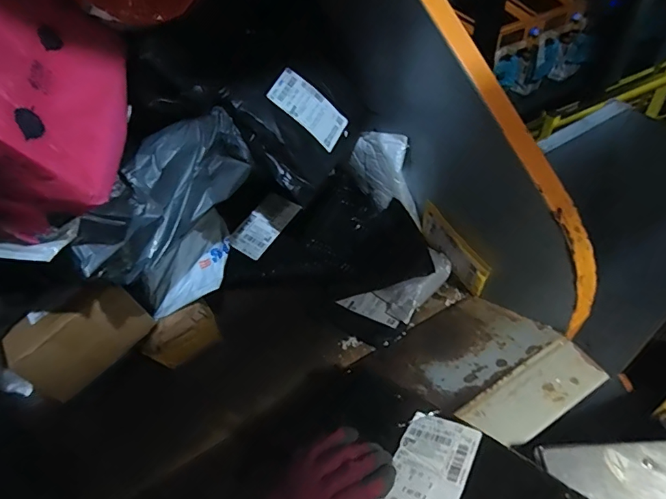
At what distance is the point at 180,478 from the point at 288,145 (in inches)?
18.31

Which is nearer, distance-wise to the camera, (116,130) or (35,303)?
(116,130)

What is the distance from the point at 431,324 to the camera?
0.735 m

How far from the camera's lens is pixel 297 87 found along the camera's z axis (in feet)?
2.331

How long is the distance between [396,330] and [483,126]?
337mm

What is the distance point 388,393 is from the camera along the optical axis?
56.3cm

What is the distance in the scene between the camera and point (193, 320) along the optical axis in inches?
26.70

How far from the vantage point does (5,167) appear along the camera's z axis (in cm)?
38.8

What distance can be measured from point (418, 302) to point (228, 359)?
30.4cm

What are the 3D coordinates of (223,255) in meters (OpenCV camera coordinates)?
(-0.170, 0.010, 0.718)

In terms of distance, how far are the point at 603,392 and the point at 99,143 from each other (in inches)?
72.44

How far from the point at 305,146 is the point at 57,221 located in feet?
1.164

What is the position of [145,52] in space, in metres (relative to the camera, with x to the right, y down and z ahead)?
(-0.228, -0.239, 0.566)

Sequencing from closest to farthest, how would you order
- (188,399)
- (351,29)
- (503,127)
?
(503,127) < (188,399) < (351,29)

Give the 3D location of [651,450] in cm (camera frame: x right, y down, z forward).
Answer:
(32.4, 20.4, 47.2)

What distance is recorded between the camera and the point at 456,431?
1.635 feet

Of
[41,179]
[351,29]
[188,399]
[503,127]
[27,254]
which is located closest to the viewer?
[41,179]

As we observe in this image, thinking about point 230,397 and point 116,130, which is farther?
point 230,397

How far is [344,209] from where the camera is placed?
2.660ft

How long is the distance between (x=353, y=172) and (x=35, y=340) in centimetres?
54.0

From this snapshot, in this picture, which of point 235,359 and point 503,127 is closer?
point 503,127

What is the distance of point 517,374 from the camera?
0.582 m

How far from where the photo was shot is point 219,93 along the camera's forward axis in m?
0.655
